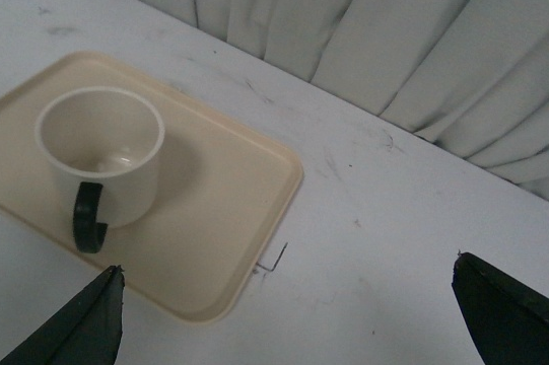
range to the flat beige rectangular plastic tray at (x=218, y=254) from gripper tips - 10.7 in
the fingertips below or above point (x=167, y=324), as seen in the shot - Above
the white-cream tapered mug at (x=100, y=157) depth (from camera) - 15.8 in
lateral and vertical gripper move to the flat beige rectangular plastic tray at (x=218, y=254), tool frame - 1.1 in to the left, 6.9 in down
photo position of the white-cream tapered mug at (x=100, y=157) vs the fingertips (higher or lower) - Higher
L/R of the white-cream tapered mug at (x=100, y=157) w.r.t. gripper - Left
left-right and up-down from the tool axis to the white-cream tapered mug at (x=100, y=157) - 5.8 in to the left, 4.5 in down
